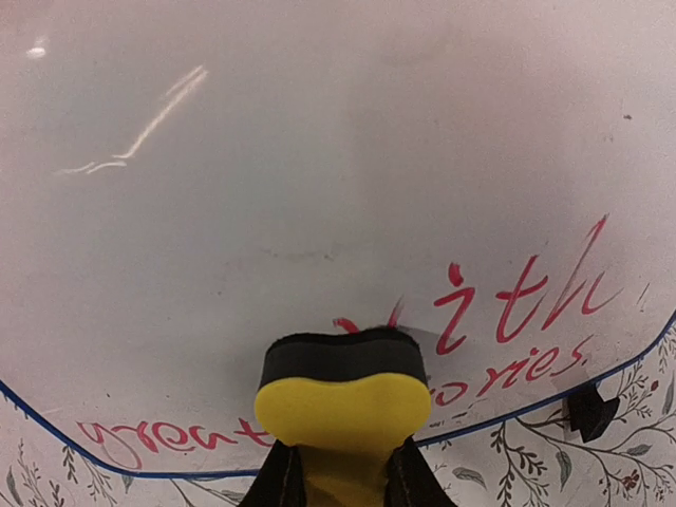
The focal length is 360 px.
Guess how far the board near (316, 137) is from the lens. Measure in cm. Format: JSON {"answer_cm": 5.7}
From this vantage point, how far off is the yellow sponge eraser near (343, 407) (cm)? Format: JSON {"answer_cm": 7.1}
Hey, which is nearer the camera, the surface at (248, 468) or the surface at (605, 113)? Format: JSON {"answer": "surface at (605, 113)"}
